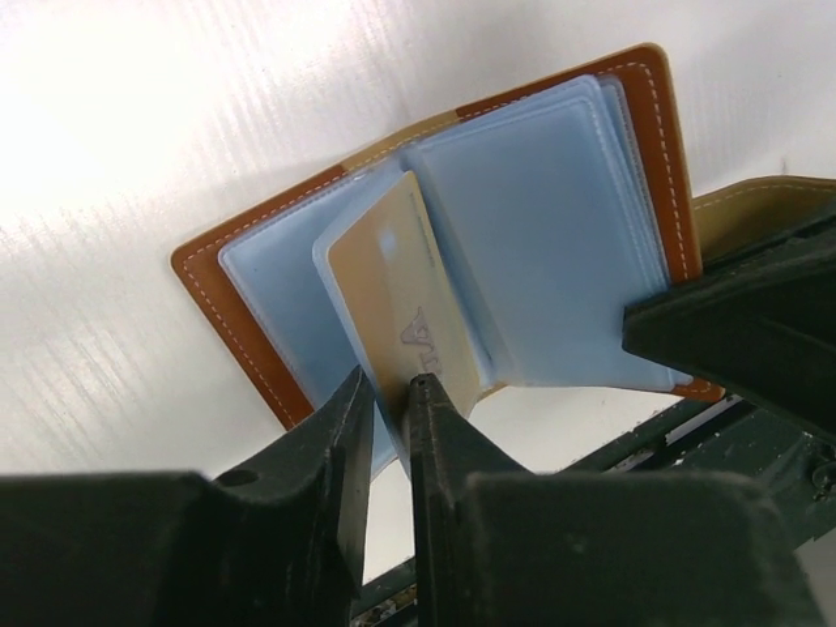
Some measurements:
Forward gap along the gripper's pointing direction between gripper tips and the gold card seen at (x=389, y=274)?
0.016 m
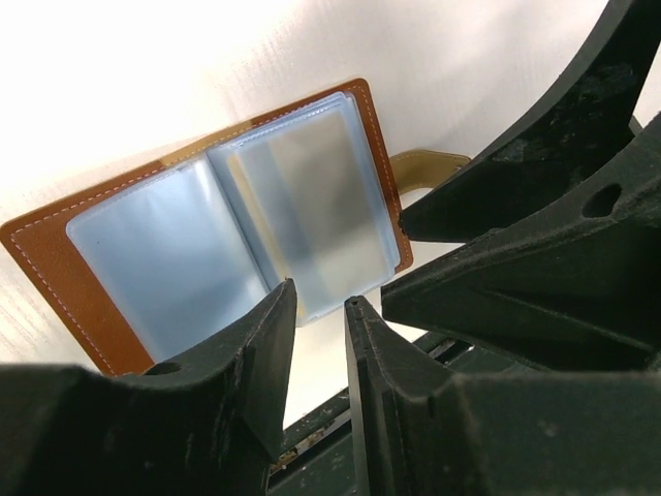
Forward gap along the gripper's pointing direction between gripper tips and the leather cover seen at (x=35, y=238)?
0.022 m
